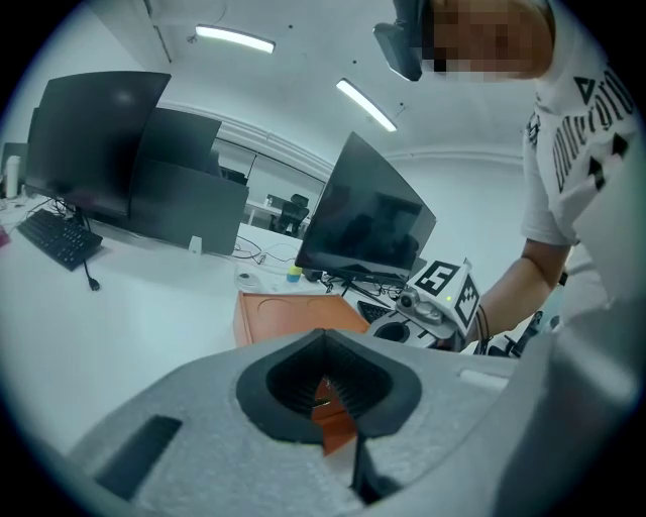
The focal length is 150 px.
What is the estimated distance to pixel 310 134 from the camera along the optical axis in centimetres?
280.4

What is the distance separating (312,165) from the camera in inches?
119.06

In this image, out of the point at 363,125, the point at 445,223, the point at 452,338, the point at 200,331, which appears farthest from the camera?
the point at 363,125

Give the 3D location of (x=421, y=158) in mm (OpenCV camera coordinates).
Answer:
(2051, -2071, 2549)

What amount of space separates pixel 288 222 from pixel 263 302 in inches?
106.73

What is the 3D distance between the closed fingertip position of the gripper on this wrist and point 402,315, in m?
0.14

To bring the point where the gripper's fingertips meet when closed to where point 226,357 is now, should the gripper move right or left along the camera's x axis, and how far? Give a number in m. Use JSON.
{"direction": "left", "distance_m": 0.059}

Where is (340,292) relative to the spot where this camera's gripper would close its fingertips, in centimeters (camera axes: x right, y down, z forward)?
(5.8, 8.4, 46.4)

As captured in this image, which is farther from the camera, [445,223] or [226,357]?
[445,223]

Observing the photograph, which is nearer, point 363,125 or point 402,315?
point 402,315

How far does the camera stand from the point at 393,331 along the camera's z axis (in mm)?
192

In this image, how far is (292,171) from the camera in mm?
3257

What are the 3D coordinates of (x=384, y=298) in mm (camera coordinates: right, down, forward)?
(297, 206, 705)

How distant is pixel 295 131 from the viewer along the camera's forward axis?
2.68 metres

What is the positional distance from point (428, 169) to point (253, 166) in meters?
3.63

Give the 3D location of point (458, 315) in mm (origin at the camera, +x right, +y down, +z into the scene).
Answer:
(150, 66, 131)

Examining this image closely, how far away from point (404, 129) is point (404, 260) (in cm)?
336.4

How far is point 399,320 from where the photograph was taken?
0.19 m

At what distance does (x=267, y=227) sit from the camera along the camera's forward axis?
3402 millimetres

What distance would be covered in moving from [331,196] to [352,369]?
1.167ft

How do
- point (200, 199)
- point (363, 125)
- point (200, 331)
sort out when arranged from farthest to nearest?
point (363, 125), point (200, 199), point (200, 331)

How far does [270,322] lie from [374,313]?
0.41m

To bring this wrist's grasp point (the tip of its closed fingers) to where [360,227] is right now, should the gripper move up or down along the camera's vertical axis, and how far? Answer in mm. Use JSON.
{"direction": "up", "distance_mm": 139}

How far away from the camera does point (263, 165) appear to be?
2.96 m

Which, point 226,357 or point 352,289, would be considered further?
point 352,289

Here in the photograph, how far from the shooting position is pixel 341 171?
1.115 ft

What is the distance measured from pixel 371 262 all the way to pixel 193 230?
2.029 ft
